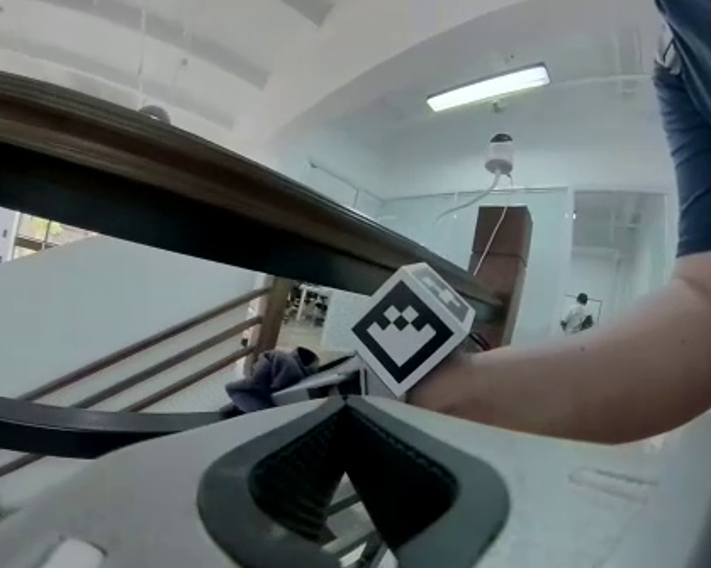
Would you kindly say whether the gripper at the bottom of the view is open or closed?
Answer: The gripper looks closed, with its fingertips meeting.
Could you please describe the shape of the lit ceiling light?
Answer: The lit ceiling light is a long, narrow rectangle.
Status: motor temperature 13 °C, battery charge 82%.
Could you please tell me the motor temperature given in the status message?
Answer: The motor temperature is 13 °C.
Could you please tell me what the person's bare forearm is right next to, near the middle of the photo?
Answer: A black-and-white patterned marker cube.
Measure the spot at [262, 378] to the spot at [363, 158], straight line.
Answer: The distance of the spot at [262, 378] from the spot at [363, 158] is about 3.750m.
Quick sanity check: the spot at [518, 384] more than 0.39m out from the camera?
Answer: no
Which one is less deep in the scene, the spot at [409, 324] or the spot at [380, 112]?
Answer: Of the spot at [409, 324] and the spot at [380, 112], nearest the camera position is the spot at [409, 324].
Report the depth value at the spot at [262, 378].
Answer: The range from the camera to the spot at [262, 378] is 0.252m.
